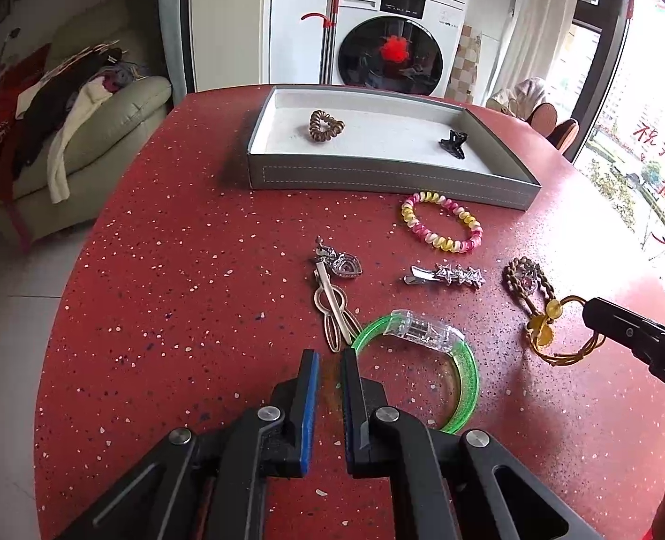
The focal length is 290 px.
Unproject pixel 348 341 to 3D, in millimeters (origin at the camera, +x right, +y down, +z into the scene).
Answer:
(9, 40, 158)

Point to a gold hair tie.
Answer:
[557, 333]

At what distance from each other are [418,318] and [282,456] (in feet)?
0.376

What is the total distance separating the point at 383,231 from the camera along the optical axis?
0.216m

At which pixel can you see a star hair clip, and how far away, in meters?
(447, 275), 0.183 meters

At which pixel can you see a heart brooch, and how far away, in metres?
(346, 265), 0.186 metres

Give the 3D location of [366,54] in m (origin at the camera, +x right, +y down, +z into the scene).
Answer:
(0.152, -0.971, 1.031)

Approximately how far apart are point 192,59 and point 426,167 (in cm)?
105.7

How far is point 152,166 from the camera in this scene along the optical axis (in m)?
0.264

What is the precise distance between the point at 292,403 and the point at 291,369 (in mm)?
64

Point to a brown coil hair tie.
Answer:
[325,124]

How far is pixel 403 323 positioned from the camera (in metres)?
0.155

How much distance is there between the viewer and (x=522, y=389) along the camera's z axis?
14.3cm

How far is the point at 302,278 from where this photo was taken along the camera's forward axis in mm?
183

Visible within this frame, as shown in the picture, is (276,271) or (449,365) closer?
(449,365)

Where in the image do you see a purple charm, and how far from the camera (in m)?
(527, 282), 0.189 m

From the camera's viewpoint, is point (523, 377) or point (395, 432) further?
point (523, 377)

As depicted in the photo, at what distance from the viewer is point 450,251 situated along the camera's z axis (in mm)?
210

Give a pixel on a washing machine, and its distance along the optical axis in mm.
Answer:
(393, 42), 978 mm

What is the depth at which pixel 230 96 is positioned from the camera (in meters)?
0.403

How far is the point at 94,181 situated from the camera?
698 millimetres

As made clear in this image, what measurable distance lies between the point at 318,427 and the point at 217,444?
0.236 ft

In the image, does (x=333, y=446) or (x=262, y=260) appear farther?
(x=262, y=260)
